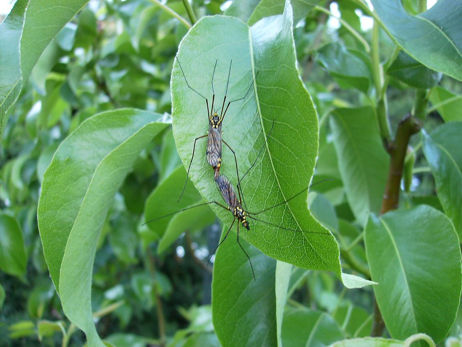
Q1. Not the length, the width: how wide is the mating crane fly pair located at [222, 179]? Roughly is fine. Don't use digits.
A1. Five centimetres.

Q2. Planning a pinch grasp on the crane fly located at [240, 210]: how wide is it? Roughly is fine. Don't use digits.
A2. Five centimetres.

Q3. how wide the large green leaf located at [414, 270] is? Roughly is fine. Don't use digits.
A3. Three centimetres.

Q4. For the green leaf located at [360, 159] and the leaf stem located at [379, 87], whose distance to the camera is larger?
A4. The green leaf.

